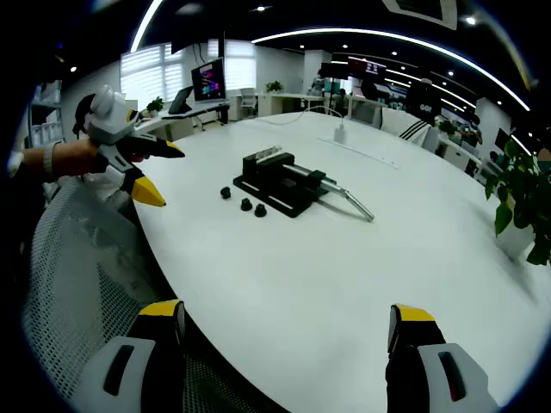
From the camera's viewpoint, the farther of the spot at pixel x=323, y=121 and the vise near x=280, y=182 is the spot at pixel x=323, y=121.
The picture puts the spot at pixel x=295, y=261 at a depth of 8.1 inches.
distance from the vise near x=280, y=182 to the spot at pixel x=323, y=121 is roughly 29.9 inches
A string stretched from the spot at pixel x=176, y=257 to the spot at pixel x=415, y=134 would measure 49.1 inches.
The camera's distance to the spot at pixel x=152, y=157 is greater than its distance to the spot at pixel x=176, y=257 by 10.9 inches.
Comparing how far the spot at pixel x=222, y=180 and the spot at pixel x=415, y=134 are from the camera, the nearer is the spot at pixel x=222, y=180.
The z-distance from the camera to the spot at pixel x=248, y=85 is 159.4 inches.
